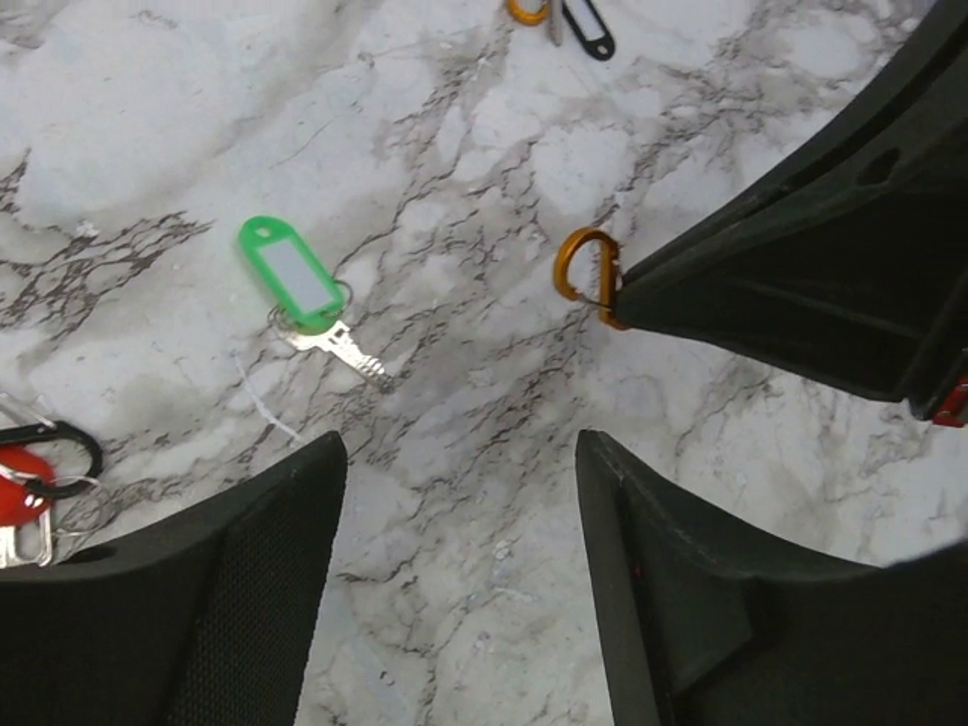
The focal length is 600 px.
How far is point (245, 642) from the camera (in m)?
0.086
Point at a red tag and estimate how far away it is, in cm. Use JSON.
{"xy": [21, 507], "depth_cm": 16.7}
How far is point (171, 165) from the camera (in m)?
0.211
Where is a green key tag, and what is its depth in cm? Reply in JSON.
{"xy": [300, 283], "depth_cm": 21.4}
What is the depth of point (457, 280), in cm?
24.7
